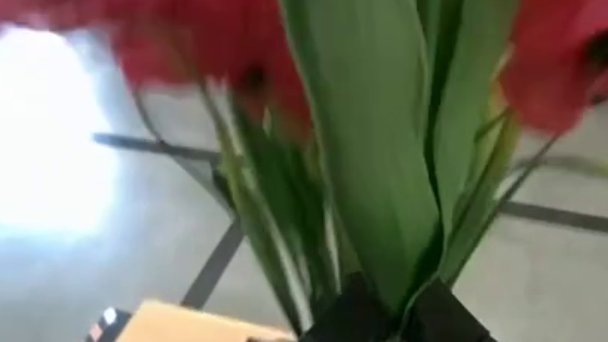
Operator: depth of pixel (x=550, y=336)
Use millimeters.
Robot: The z-distance from the camera to pixel (x=550, y=336) is 1250 mm.
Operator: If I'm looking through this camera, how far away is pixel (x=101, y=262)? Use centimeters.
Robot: The estimated depth of pixel (x=101, y=262) from the camera is 158.5 cm.
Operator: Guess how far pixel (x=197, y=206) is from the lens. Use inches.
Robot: Pixel (x=197, y=206) lies at roughly 68.6 in from the camera.
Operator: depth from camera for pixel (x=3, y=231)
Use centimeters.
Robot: Looking through the camera, pixel (x=3, y=231) is about 175.5 cm away.
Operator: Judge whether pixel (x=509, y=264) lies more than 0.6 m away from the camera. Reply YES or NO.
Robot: YES
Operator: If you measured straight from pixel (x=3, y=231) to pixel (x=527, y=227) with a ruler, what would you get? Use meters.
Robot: A straight line from pixel (x=3, y=231) to pixel (x=527, y=227) would be 1.830 m long.
